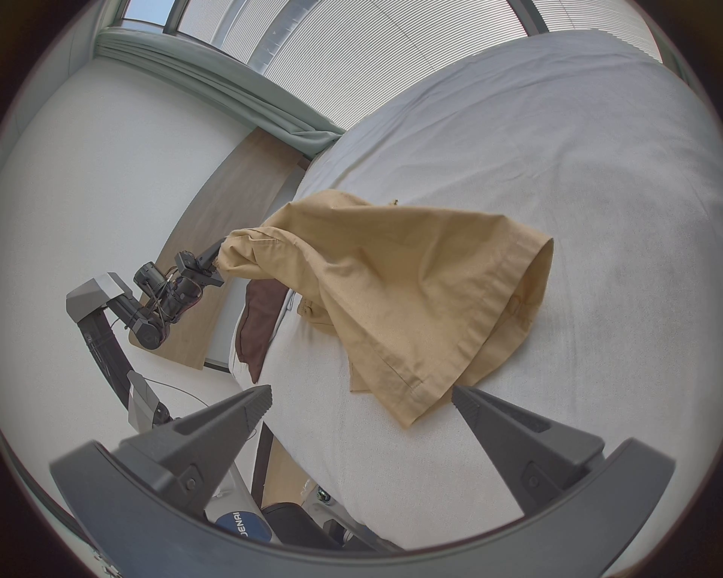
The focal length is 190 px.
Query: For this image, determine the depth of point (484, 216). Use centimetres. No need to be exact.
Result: 14 cm
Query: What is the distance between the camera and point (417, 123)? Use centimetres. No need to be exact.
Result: 43 cm
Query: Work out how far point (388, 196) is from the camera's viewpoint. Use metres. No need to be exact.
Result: 0.37 m
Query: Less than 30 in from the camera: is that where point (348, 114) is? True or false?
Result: false
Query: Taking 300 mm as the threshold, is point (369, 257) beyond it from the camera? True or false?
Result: false
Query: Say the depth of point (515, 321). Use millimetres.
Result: 137 mm
